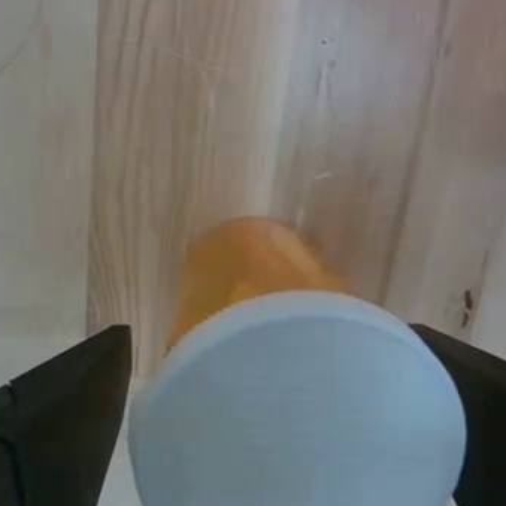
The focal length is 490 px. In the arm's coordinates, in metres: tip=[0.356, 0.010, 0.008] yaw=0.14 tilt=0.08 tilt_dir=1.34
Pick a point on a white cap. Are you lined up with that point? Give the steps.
White cap: at (297, 418)
Spot straight below the gripper: (268, 341)
Offset right in the image ≈ -0.003 m
Offset up in the image ≈ 0.013 m (measured parallel to the ground, though from here the point appears below the landing spot)
Image right, in the arm's axes = (cos(yaw), sin(yaw)) = (cos(0.14), sin(0.14)) = (0.990, 0.140)
Image up, in the arm's axes = (-sin(yaw), cos(yaw)) = (-0.140, 0.990)
Move = offset right * image right + offset up * image up = -0.003 * (0.990, 0.140) + 0.013 * (-0.140, 0.990) = (-0.005, 0.012) m
New position = tip + move = (0.356, 0.010) + (-0.005, 0.012) = (0.351, 0.022) m
Length of the move = sqrt((-0.005)^2 + 0.012^2) = 0.013 m
Lined up (within 0.02 m)? 0.013 < 0.02, so yes
